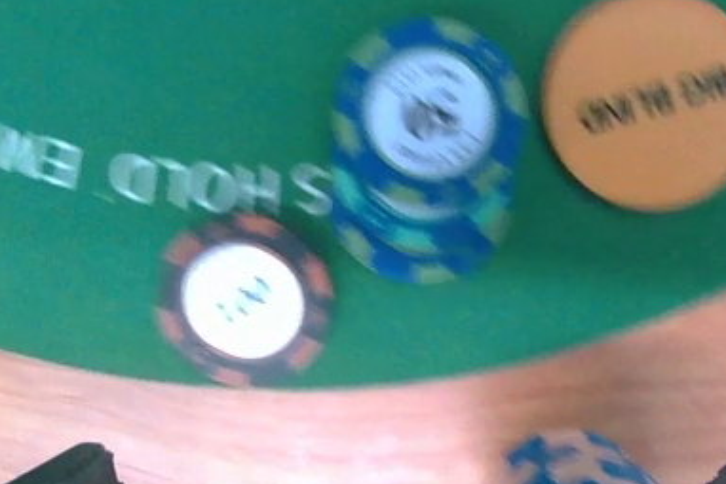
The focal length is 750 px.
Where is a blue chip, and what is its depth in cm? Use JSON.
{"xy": [432, 99], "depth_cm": 16.0}
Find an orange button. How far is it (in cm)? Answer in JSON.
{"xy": [656, 90], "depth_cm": 16.8}
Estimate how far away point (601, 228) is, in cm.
17.5
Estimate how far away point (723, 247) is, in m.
0.175
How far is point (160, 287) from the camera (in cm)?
17.2
